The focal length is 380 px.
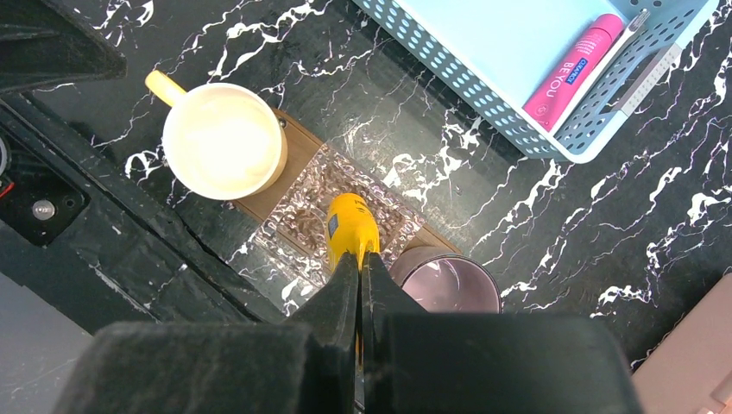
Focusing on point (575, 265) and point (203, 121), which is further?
point (575, 265)

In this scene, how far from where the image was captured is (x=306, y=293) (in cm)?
40.0

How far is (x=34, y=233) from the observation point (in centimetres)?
37.0

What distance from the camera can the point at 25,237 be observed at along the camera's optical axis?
1.212ft

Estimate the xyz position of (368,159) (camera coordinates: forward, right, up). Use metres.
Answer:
(0.398, 0.002, 0.054)

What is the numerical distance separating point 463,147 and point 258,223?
0.761 ft

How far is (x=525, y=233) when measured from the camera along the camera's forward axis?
1.373ft

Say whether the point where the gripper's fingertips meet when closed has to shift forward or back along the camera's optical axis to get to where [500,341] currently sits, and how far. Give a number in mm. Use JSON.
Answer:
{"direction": "back", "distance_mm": 116}

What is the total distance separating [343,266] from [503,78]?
14.10 inches

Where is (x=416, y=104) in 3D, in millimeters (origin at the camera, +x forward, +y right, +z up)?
(399, 53, 113)

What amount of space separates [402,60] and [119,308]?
0.392m

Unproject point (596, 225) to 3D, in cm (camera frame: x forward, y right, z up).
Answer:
(42.6, 26.3, -1.7)

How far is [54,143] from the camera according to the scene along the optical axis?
371 mm

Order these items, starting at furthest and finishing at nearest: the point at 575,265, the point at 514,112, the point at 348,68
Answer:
the point at 575,265, the point at 348,68, the point at 514,112

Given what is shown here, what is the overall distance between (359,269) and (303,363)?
88 millimetres

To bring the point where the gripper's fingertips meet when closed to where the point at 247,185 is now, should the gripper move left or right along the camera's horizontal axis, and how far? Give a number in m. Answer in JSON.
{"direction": "left", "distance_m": 0.084}

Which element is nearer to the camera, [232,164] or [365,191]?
[232,164]

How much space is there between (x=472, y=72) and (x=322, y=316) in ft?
0.981

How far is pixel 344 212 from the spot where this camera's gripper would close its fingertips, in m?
0.043

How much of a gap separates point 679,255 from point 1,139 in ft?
2.413

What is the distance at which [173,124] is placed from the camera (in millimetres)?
256

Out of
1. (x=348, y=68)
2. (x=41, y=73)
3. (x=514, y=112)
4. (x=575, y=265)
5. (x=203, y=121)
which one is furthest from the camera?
(x=575, y=265)

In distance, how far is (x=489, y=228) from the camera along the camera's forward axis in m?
0.414

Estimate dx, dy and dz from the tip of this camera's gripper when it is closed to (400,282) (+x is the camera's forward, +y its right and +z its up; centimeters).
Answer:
(14.5, 2.9, -3.7)

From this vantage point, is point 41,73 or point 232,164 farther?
point 232,164

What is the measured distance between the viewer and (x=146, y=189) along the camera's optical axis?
380 millimetres

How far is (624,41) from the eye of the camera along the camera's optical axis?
1.286 feet
